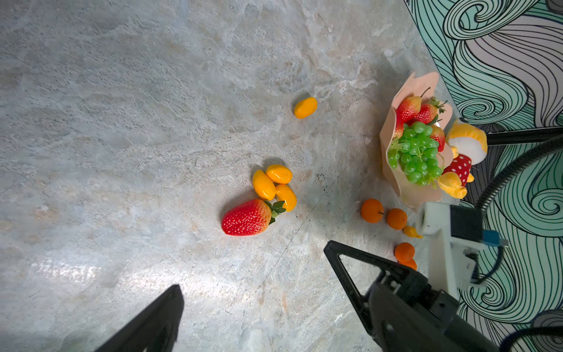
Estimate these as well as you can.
For the fruit bowl near column 413, row 194 to come late in a sideways sweep across the picture, which side should the sweep start on, left or right?
Answer: Left.
Once the photo is flipped left to right, which side of the frame holds the fruit bowl near column 413, row 194, left or right?
Answer: Left.
